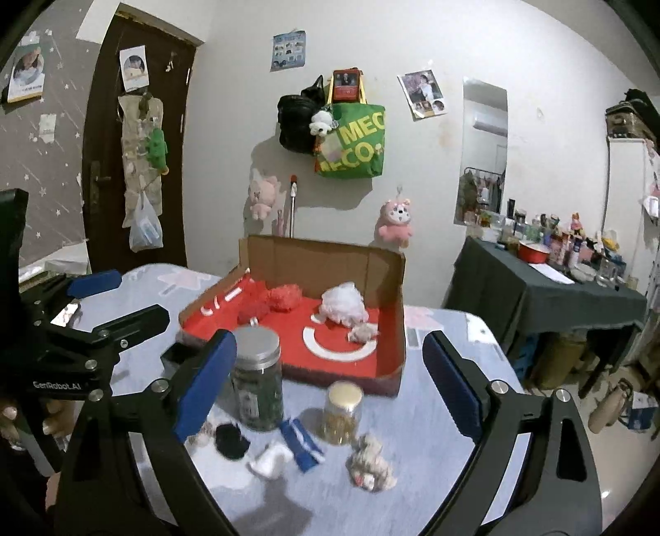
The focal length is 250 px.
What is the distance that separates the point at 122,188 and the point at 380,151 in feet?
4.43

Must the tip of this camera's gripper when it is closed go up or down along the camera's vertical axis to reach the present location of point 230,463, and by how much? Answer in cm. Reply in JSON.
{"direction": "down", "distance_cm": 18.6}

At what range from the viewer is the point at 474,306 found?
3.436 feet

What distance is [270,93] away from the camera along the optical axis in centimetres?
122.6

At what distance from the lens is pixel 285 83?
118.8cm

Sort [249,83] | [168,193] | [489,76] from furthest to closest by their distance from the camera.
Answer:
[168,193] → [249,83] → [489,76]

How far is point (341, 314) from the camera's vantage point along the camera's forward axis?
46.7cm

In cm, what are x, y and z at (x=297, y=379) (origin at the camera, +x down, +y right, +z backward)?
(16.8, -4.4, -33.9)

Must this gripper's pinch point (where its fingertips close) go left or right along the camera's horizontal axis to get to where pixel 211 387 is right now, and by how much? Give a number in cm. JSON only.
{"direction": "left", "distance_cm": 4.6}

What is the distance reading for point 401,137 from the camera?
3.913 feet

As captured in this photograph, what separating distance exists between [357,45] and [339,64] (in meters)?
0.17

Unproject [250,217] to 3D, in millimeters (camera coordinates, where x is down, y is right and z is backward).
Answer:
(-283, -473, -1499)

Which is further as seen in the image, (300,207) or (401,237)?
(300,207)

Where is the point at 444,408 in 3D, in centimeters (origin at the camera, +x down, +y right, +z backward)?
(20.6, 16.6, -29.1)

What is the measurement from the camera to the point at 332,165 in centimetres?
114.4

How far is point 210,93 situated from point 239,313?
1.58 metres

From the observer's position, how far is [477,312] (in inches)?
39.71

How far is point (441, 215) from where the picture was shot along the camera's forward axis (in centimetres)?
128.4

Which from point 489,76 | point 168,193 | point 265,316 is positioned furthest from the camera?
point 168,193

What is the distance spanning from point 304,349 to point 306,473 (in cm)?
22.1

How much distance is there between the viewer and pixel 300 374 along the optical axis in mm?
328

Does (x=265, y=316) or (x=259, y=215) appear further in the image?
(x=259, y=215)

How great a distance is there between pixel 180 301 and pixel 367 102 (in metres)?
1.27

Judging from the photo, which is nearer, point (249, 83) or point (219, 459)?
point (219, 459)

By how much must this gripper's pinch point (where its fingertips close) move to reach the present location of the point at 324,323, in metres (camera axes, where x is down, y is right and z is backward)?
(0.081, -0.007, -0.363)

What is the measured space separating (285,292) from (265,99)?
1288mm

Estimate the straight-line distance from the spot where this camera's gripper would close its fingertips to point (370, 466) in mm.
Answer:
180
